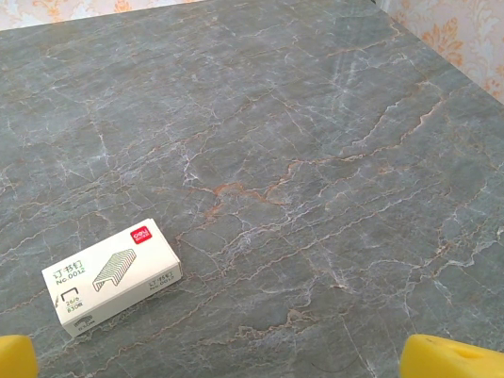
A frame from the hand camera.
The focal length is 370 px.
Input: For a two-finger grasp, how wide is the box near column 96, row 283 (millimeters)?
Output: 33 millimeters
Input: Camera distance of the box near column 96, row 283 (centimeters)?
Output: 16.0 centimeters
